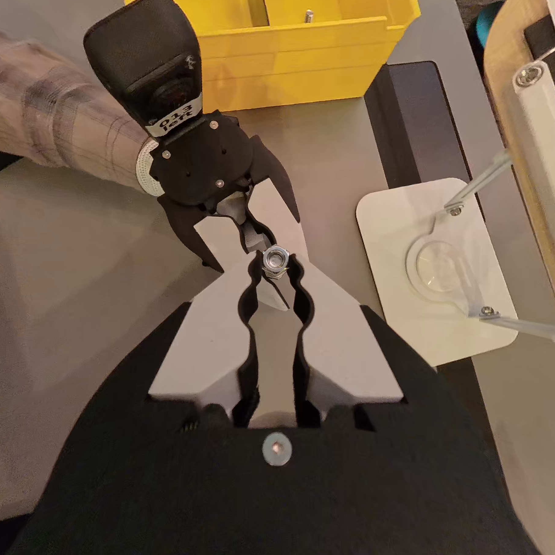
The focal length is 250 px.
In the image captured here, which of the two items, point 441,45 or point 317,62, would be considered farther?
point 441,45

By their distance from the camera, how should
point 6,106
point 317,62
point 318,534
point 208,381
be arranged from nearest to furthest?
point 318,534, point 208,381, point 6,106, point 317,62

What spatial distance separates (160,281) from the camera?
11.34 inches

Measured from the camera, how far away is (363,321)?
0.087 m

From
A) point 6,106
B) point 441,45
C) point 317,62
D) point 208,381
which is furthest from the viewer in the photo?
point 441,45

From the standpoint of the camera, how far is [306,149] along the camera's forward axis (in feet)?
1.075

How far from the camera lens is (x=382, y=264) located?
0.307 metres

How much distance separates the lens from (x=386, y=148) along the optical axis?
33.7 centimetres

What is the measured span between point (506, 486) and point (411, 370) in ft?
1.245

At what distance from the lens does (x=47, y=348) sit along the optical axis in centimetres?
26.7

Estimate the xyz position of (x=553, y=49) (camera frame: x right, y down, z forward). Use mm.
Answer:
(152, -126, 138)

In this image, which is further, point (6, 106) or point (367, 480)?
point (6, 106)

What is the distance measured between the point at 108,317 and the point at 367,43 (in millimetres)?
411

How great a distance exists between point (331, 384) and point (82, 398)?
1.035 feet

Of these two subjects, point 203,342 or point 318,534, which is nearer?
point 318,534

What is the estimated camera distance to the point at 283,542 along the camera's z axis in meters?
0.038

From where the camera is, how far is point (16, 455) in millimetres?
249

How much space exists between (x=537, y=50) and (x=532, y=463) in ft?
1.344

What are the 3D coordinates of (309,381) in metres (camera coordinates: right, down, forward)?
(0.009, 0.030, 0.070)

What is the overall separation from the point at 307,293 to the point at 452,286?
287mm

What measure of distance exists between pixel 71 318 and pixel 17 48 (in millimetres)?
262

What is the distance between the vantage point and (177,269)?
0.292m

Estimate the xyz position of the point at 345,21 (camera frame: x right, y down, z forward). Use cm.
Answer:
(6.5, -24.4, 23.7)
